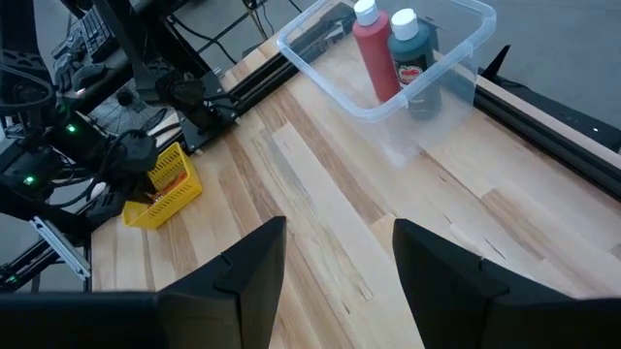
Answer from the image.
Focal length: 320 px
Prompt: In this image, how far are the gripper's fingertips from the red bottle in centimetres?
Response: Roughly 37.9 centimeters.

